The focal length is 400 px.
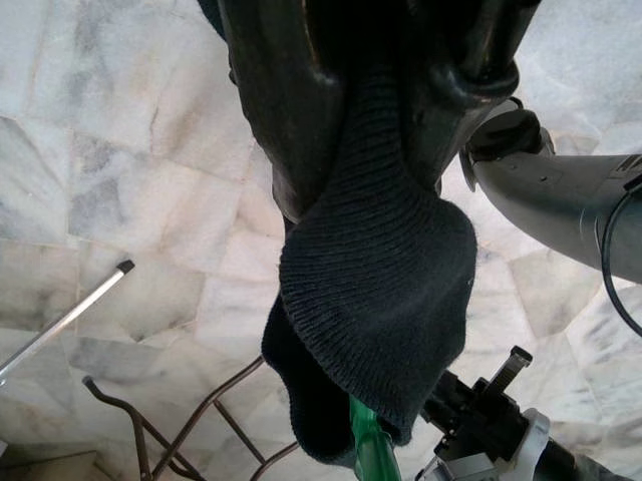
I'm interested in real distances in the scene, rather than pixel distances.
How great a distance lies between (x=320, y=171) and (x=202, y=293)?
1029 millimetres

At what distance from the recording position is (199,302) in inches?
41.54

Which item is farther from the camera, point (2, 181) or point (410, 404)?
point (2, 181)

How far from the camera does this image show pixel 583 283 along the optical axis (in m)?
1.051

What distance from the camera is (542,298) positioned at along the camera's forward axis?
1.078 m

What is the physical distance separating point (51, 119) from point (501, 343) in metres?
1.263

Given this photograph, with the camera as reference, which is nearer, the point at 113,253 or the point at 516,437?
the point at 516,437

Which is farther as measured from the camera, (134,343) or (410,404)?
(134,343)

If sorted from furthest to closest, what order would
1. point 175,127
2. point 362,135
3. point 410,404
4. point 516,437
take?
1. point 175,127
2. point 516,437
3. point 410,404
4. point 362,135

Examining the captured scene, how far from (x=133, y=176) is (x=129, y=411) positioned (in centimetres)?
63.3

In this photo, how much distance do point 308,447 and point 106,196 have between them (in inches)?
36.10

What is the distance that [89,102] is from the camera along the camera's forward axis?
0.769 m

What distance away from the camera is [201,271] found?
998 millimetres

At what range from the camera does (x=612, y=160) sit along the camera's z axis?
27.7cm

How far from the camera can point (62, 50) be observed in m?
0.719

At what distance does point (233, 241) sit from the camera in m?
0.951

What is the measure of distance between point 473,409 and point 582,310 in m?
0.988

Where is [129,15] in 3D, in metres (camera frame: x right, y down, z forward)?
(-0.336, -0.413, 0.689)

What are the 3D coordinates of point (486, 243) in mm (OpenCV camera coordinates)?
(404, -17, 970)

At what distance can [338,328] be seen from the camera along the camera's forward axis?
6.7 cm

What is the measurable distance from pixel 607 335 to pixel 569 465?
1101 millimetres

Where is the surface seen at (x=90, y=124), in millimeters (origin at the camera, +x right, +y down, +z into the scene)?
(-464, -253, 793)

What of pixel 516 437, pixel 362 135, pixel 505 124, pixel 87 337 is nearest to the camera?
pixel 362 135
